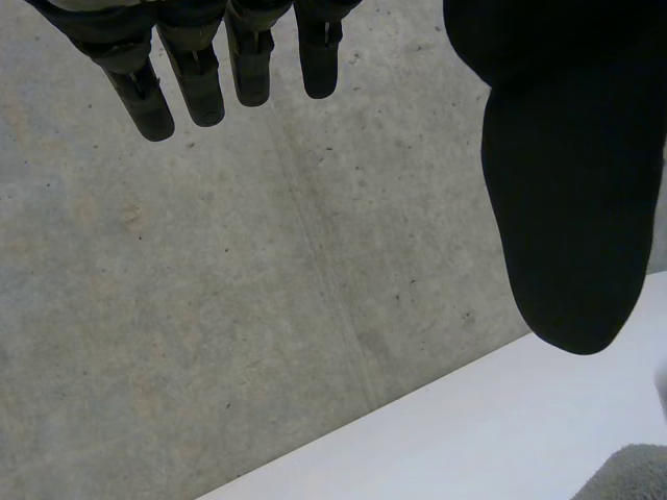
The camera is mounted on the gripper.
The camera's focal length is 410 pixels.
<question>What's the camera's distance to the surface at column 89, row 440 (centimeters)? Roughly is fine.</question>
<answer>54 centimeters</answer>
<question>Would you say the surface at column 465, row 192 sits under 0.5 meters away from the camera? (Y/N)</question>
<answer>N</answer>
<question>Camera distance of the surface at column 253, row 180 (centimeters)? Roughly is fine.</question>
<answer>64 centimeters</answer>
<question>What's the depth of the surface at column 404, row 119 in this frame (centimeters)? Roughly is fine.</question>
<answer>73 centimeters</answer>
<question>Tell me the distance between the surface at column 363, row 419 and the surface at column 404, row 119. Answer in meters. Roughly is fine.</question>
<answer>0.51 meters</answer>
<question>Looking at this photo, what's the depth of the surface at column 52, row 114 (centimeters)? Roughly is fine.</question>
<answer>58 centimeters</answer>
